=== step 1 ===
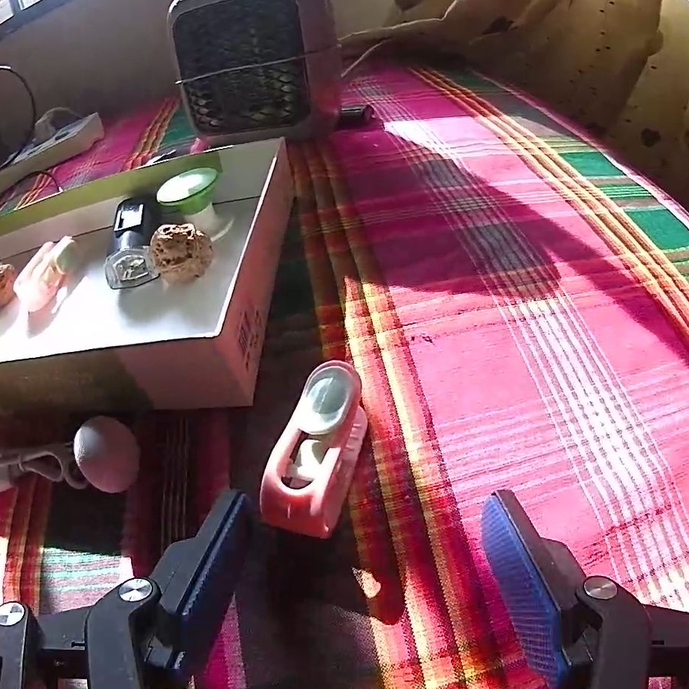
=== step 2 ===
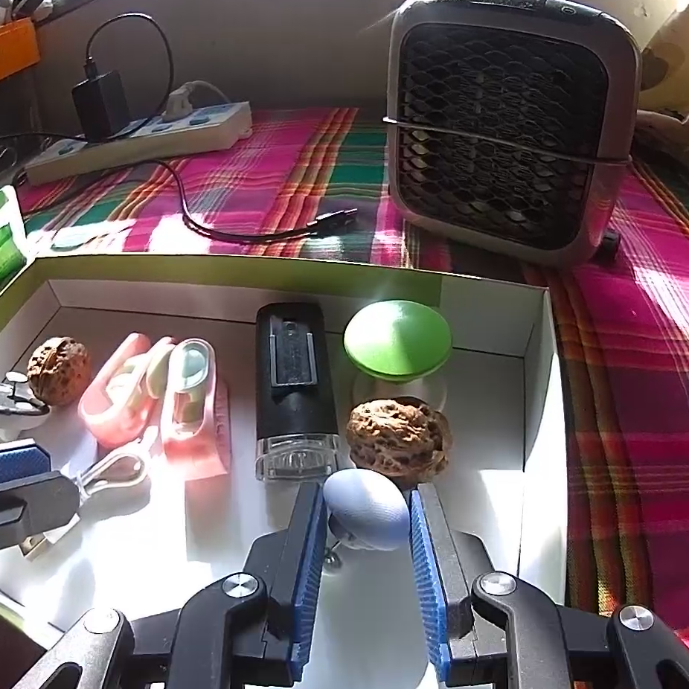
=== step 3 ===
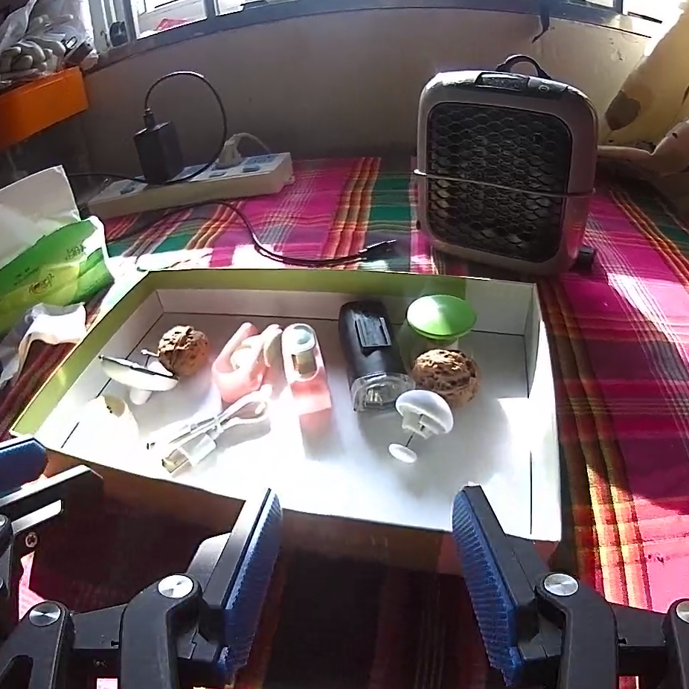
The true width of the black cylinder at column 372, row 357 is 0.025 m.
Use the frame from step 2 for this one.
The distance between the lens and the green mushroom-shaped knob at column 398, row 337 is 0.140 m.
